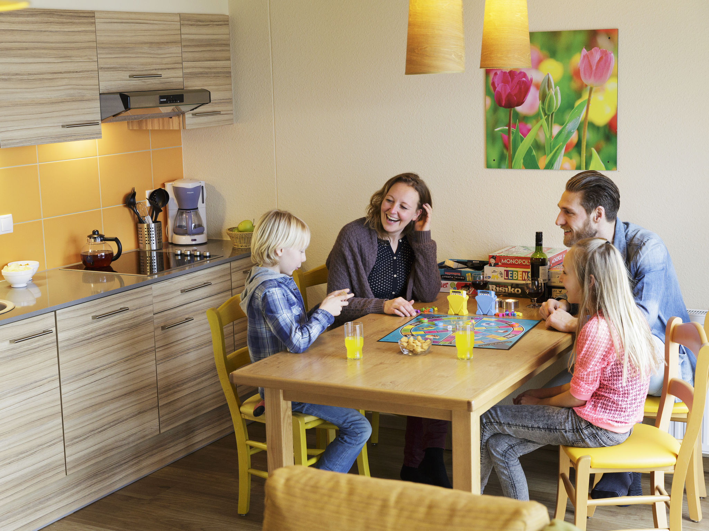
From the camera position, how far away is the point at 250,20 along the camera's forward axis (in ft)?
13.1

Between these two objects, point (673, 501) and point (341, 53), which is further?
point (341, 53)

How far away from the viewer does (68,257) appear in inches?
143

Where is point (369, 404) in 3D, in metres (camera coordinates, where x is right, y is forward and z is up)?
(0.04, 2.15, -0.39)

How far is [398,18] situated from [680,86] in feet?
4.31

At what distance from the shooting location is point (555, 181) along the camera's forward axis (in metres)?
3.43

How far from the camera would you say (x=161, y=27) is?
3.61 metres

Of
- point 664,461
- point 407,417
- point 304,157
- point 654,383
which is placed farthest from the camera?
point 304,157

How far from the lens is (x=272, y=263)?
2.60m

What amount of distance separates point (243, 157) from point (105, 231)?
2.76ft

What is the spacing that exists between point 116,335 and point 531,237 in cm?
190

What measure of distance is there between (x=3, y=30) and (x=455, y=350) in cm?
208

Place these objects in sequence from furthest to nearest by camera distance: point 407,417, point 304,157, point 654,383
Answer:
point 304,157, point 407,417, point 654,383

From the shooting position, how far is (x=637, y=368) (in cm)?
224

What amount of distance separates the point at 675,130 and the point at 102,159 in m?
2.67

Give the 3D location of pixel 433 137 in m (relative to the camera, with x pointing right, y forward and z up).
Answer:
(0.38, 3.65, 0.62)

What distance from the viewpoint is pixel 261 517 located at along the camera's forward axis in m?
2.96

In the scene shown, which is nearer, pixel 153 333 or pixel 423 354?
pixel 423 354

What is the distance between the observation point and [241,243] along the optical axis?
396 centimetres

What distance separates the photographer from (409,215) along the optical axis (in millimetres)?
3191

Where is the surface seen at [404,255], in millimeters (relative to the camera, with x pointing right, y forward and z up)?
(217, 3289, 44)

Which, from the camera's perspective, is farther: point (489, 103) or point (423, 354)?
point (489, 103)

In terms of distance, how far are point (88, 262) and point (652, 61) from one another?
2654mm
